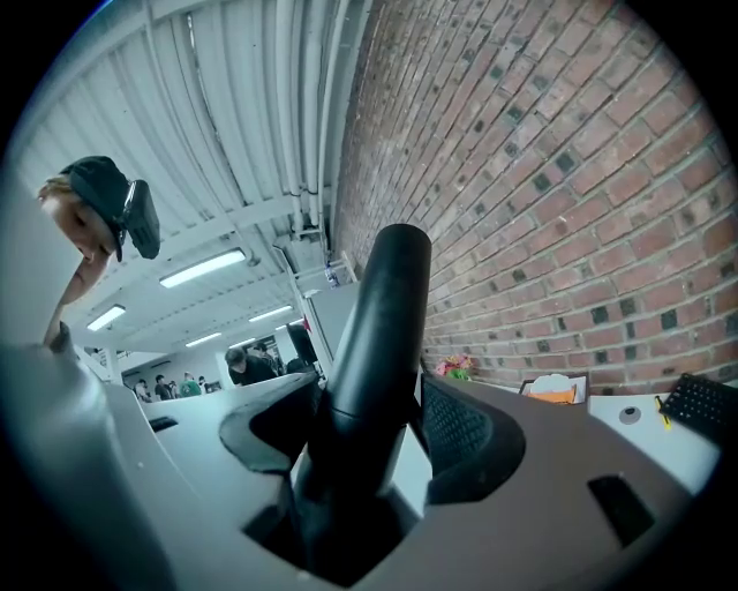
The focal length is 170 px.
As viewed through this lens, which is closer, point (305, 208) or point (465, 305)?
point (465, 305)

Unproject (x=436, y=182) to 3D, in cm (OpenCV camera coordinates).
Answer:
(24.4, -39.8, 54.2)

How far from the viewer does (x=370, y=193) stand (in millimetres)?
977

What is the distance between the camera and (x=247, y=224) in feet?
4.923

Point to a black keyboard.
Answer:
(703, 403)

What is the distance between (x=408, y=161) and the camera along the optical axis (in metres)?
0.609

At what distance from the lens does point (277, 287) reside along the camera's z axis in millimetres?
3548

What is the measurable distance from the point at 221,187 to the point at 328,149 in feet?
3.466

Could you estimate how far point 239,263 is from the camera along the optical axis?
7.546 feet

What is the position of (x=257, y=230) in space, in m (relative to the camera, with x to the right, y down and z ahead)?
(-1.401, -0.793, 1.902)

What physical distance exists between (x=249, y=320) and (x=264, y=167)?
3768 mm

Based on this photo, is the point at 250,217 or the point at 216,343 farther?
the point at 216,343

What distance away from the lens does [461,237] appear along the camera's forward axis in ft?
1.768

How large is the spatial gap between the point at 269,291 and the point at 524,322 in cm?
408.5

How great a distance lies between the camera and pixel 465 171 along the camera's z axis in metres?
0.425

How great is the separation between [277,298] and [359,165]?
3.961 meters

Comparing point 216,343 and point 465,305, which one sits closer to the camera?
point 465,305

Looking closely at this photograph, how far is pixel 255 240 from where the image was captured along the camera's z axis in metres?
2.032
